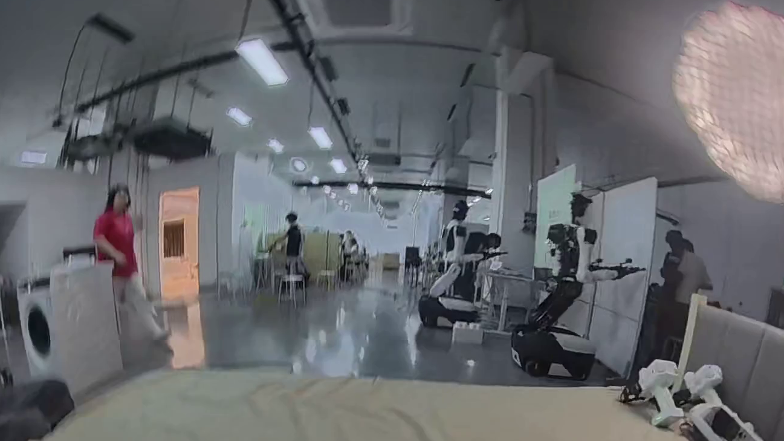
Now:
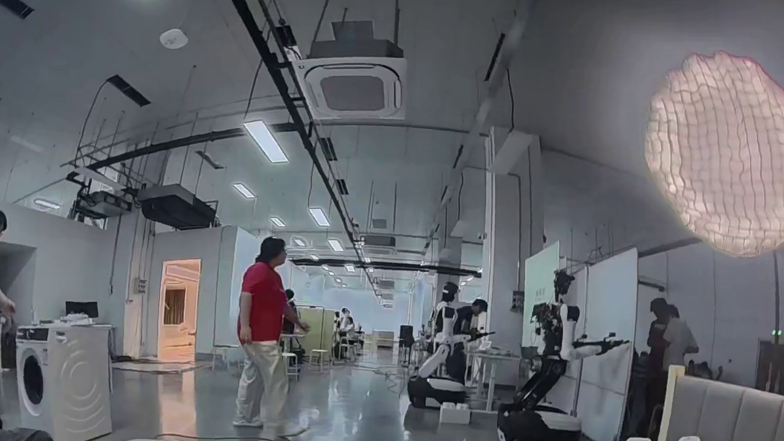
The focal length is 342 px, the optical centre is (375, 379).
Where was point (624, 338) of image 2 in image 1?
[641, 265]
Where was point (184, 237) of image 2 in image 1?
[179, 169]
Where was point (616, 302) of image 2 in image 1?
[632, 229]
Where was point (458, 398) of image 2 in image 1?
[470, 318]
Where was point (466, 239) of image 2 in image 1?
[475, 159]
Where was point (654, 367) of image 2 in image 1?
[667, 299]
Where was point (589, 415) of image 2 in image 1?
[602, 341]
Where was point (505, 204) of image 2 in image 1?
[516, 124]
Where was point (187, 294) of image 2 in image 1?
[186, 226]
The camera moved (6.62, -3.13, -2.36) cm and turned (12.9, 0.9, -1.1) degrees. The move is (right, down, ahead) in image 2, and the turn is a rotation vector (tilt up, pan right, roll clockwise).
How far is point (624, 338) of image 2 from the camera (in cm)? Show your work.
In image 1: (641, 265)
Lens distortion: too large to triangulate
Estimated depth ≈ 234.2 cm
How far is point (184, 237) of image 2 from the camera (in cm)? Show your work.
In image 1: (179, 169)
Lens distortion: too large to triangulate
Estimated depth ≈ 624.2 cm
